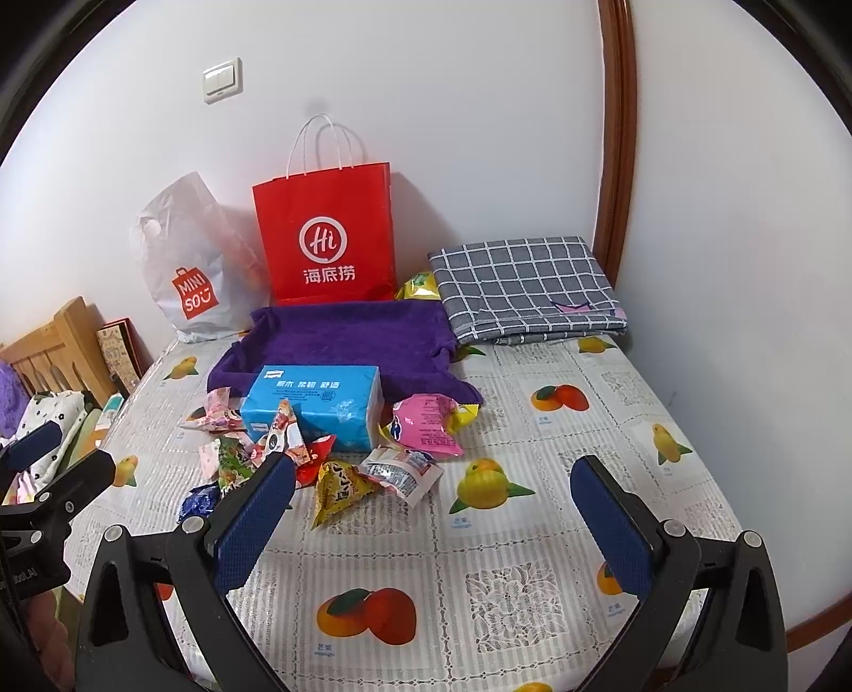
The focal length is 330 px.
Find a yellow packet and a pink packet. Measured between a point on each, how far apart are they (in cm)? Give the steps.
Yellow packet: pixel (341, 486), depth ≈ 26.8 cm
Pink packet: pixel (418, 428), depth ≈ 30.8 cm
Gap in the image plane ≈ 8.2 cm
Depth gap = 30.8 - 26.8 = 4.0 cm
Straight-line distance = √(gap in the image plane² + depth gap²) = √(8.2² + 4.0²) = 9.1 cm
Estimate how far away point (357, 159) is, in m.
0.518
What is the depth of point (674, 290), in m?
0.475
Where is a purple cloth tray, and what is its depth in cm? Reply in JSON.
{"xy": [403, 337], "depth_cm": 52.2}
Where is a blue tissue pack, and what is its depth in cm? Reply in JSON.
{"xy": [333, 400], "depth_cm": 33.2}
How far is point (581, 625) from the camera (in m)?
0.185
